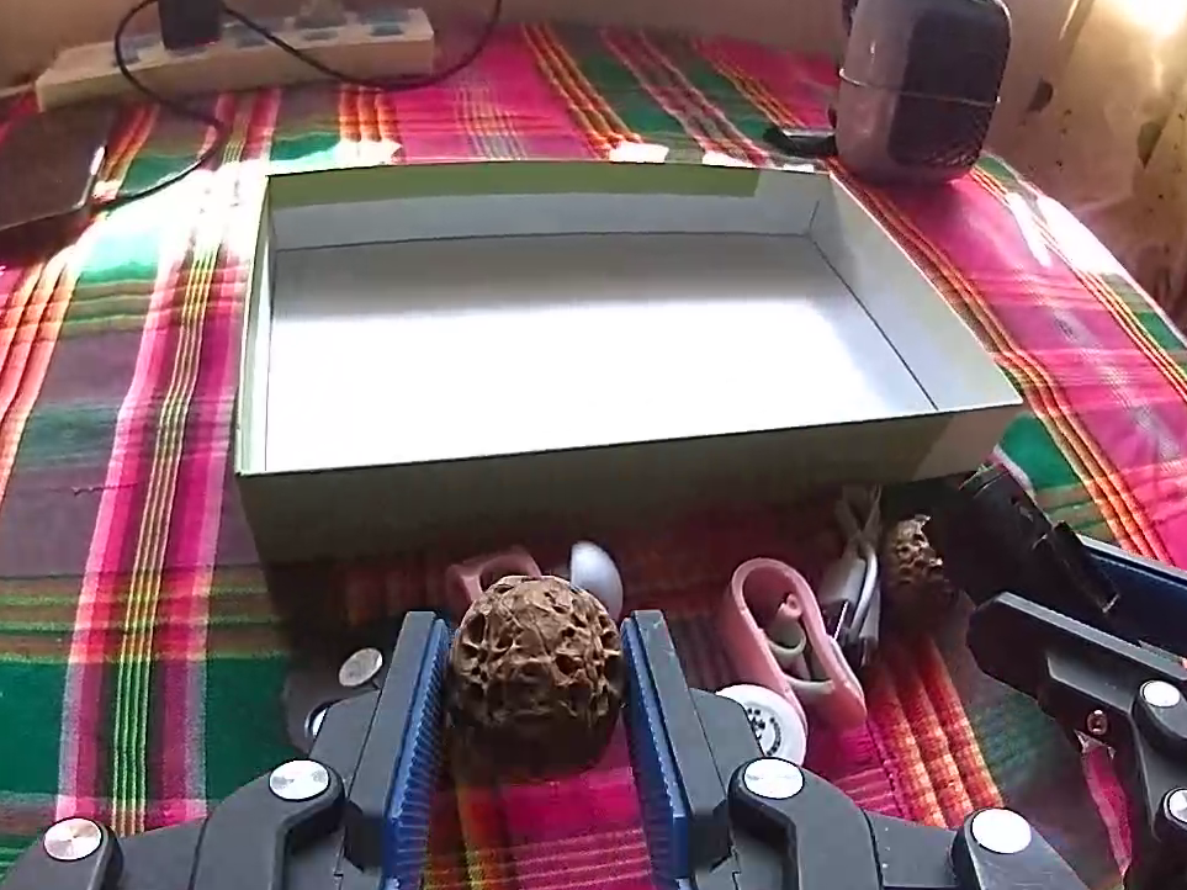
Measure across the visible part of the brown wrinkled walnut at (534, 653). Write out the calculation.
True size: about 3.0 cm
Edges: (534, 578), (534, 777)
Size in pixels = 777 - 578 = 199 px
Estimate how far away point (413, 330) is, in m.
0.255
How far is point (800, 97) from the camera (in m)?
0.486
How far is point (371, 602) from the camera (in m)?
0.186
